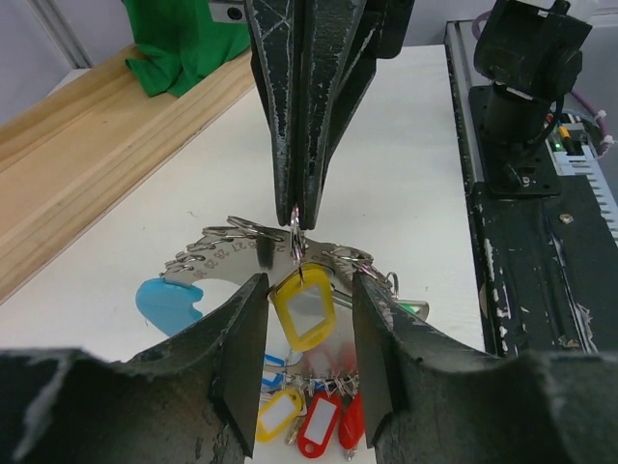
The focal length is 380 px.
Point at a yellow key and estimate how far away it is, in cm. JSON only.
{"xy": [303, 304], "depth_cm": 14.0}
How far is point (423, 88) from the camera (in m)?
0.54
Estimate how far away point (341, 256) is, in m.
0.14
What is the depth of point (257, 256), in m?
0.15
